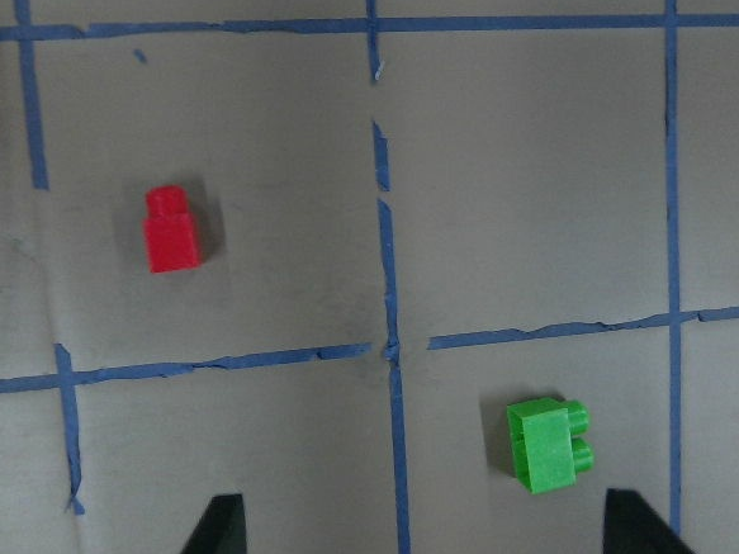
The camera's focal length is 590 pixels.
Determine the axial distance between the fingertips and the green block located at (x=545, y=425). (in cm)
Approximately 28.0 cm.
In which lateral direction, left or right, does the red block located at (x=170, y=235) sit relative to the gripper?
Left.
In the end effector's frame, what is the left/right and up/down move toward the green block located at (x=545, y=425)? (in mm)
112 mm to the right / 70 mm down.
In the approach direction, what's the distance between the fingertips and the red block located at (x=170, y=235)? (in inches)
Approximately 9.4 in.
